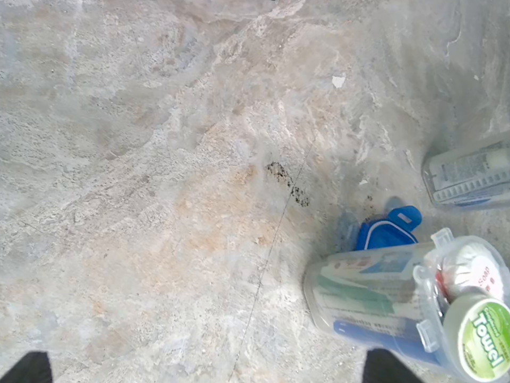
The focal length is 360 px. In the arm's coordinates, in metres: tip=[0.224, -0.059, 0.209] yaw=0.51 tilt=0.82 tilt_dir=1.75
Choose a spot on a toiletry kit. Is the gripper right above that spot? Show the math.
Toiletry kit: pixel (380, 303)
Where the gripper would land: (119, 303)
Gap right in the picture ≈ 0.163 m
Gap up in the picture ≈ 0.003 m
Picture right, in the arm's axes = (cos(yaw), sin(yaw)) = (cos(0.51), sin(0.51)) = (0.873, 0.488)
Picture up, in the arm's axes = (-sin(yaw), cos(yaw)) = (-0.488, 0.873)
Move = gap right · picture right + gap up · picture up = 0.163 · (0.873, 0.488) + 0.003 · (-0.488, 0.873) = (0.141, 0.082) m
New position = tip + move = (0.224, -0.059) + (0.141, 0.082) = (0.365, 0.023) m
Length of the move = √(0.141² + 0.082²) = 0.163 m
Lined up (within 0.02 m)? 0.163 ≥ 0.02, so no
